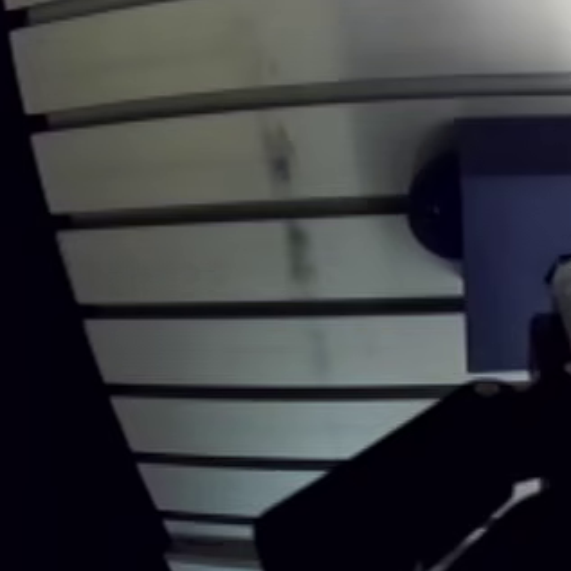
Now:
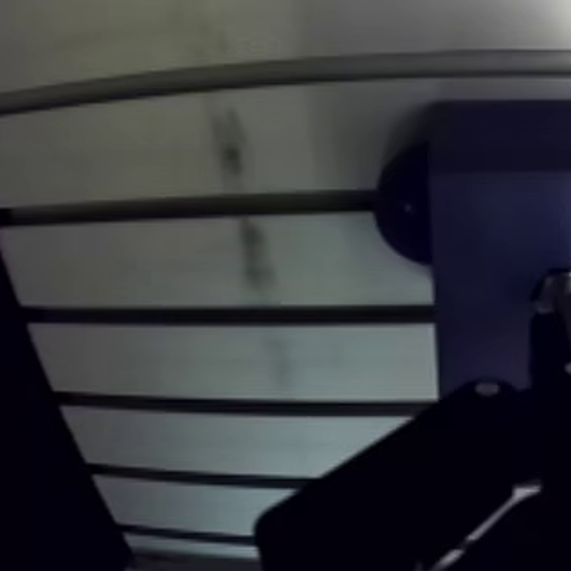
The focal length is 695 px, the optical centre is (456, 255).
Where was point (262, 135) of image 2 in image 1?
[308, 148]
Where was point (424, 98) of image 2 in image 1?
[449, 115]
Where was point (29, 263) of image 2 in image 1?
[88, 264]
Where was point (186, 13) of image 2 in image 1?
[242, 41]
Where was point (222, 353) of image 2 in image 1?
[266, 343]
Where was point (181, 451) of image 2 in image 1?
[223, 436]
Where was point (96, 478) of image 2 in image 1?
[140, 465]
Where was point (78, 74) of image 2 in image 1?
[141, 93]
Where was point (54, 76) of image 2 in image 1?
[119, 94]
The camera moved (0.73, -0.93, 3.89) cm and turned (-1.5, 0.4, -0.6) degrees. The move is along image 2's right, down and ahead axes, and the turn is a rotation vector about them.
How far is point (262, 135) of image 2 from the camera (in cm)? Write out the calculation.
Match in image 1: (308, 148)
Lens distortion: too large to triangulate
Depth ≈ 24.0 cm
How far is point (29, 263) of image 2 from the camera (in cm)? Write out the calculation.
Match in image 1: (88, 264)
Lens distortion: too large to triangulate
Depth ≈ 26.5 cm
